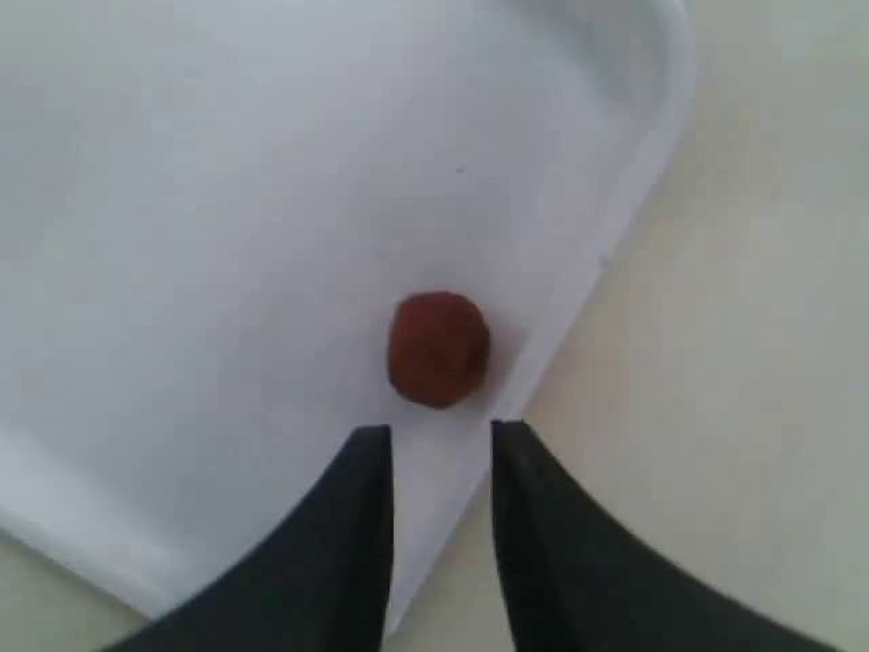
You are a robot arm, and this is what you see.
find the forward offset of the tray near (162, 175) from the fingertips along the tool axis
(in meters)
0.066 meters.
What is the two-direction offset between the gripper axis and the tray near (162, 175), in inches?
Left by 2.7 inches, up by 1.6 inches.
